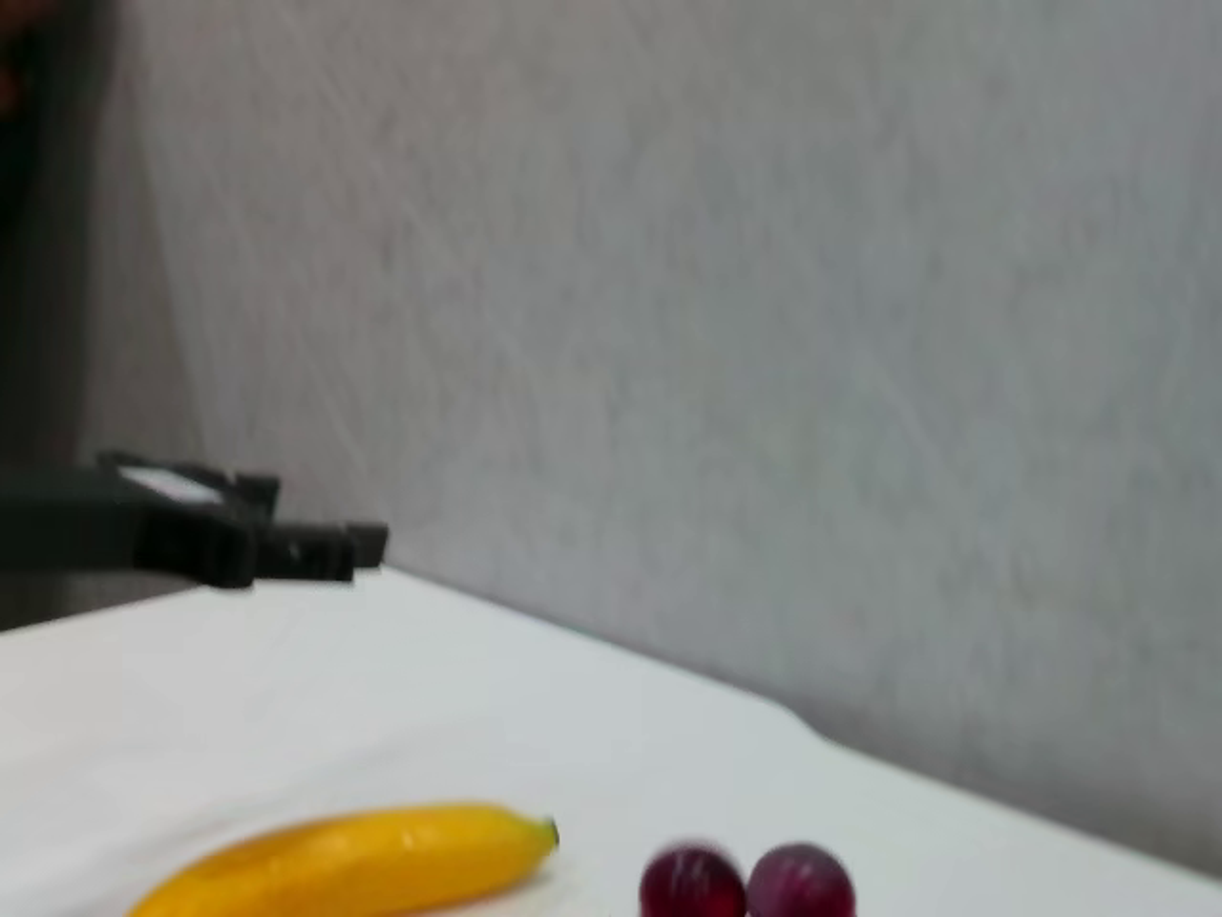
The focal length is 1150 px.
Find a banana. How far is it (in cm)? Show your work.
Pixel: (354, 860)
Edges: (172, 875), (551, 853)
Span in pixels = sqrt((551 - 172)^2 + (875 - 853)^2) = 380 px
True span: about 14.4 cm
Depth = focal length * true span / span in pixels = 1150 * 14.4 / 380 = 43.6 cm
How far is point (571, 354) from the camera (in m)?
0.754
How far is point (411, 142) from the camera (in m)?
0.821
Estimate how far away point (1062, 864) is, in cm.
50.9
